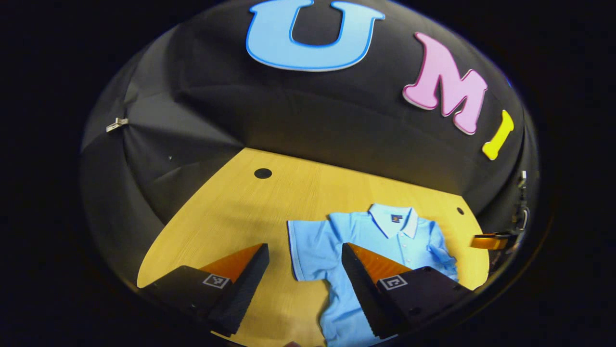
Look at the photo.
Along the optical axis, the spot at pixel x=342, y=159 lies beyond the spot at pixel x=400, y=229 by 6.8 inches.
The range from the camera to the wooden worktop at pixel x=231, y=212 is 12.4 inches.
Between the spot at pixel x=202, y=146 and the spot at pixel x=419, y=126, the nearer to the camera turns out to be the spot at pixel x=419, y=126.
